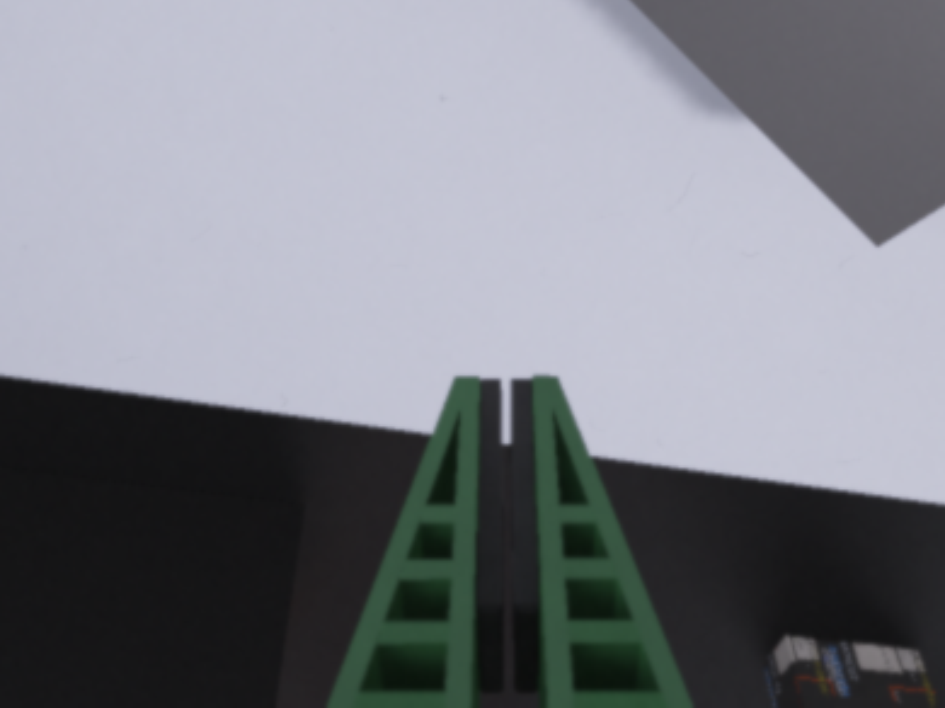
Q1. Along the tool's pointing axis, how far past the tip is pixel (863, 260)? No need to be exact. Spell it out.
A1. eight inches

Q2. Is the gripper currently to the right of pixel (863, 260), so that it must move left?
A2. no

